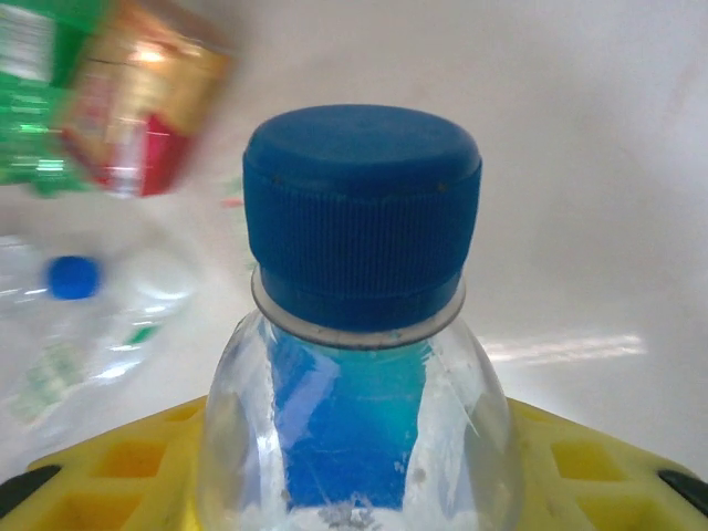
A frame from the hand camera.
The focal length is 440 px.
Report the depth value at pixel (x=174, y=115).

0.208 m.

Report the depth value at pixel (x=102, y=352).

0.294 m.

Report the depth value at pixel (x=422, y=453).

0.065 m.

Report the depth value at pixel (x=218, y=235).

0.267 m.

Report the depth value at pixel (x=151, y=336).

0.310 m.

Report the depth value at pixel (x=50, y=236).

0.323 m.

